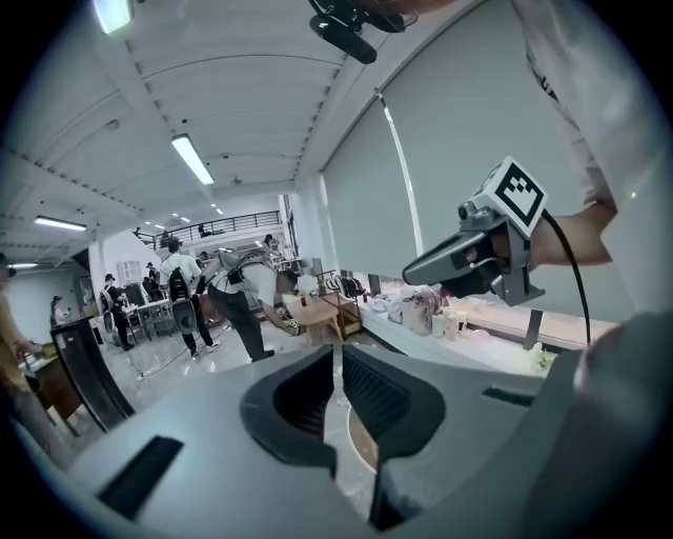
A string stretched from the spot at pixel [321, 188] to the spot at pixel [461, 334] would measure 288 centimetres.
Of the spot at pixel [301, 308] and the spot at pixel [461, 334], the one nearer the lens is the spot at pixel [461, 334].
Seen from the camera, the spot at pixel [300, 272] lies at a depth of 393 centimetres.
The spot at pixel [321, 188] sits 271 centimetres from the camera.
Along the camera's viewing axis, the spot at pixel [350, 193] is 201 centimetres out.
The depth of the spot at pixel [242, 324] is 135 centimetres.
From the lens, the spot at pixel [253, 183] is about 313 centimetres away.
